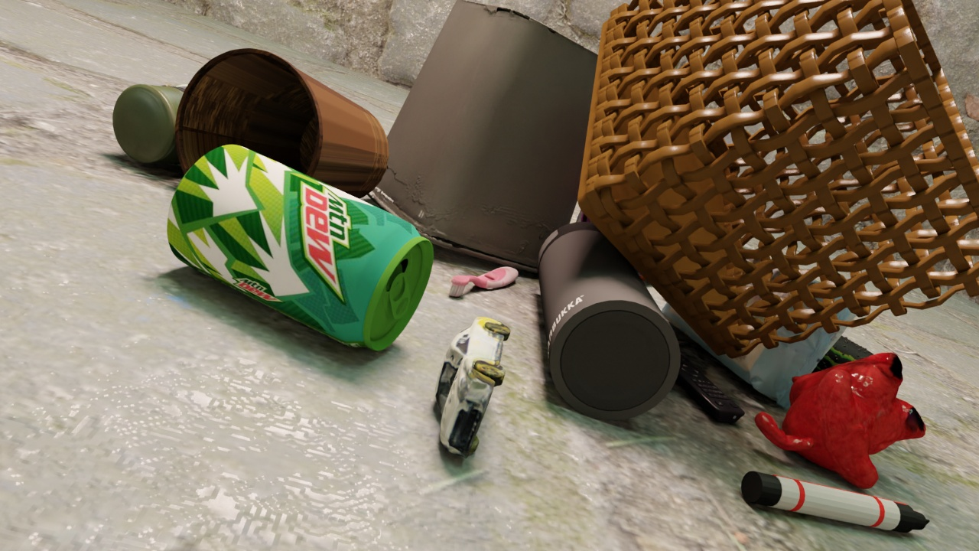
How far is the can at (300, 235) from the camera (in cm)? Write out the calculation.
Edge pixels: (176, 188), (419, 304)
Physical span across the view: about 16.6 cm
Apparent span = sqrt((419 - 176)^2 + (304 - 188)^2) = 269 px
Focal length: about 700 px
Distance = focal length * physical span / apparent span = 700 * 16.6 / 269 = 43.2 cm
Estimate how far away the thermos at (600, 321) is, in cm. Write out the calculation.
Edge pixels: (544, 240), (650, 408)
Physical span across the view: about 15.7 cm
Apparent span = sqrt((650 - 544)^2 + (408 - 240)^2) = 199 px
Distance = focal length * physical span / apparent span = 700 * 15.7 / 199 = 55.2 cm
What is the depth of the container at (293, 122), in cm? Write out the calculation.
Edge pixels: (176, 112), (388, 143)
Physical span across the view: about 19.3 cm
Apparent span = sqrt((388 - 176)^2 + (143 - 112)^2) = 214 px
Distance = focal length * physical span / apparent span = 700 * 19.3 / 214 = 63.1 cm
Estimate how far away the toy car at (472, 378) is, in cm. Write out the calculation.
Edge pixels: (488, 317), (448, 452)
Physical span across the view: about 7.7 cm
Apparent span = sqrt((488 - 448)^2 + (452 - 317)^2) = 141 px
Distance = focal length * physical span / apparent span = 700 * 7.7 / 141 = 38.2 cm
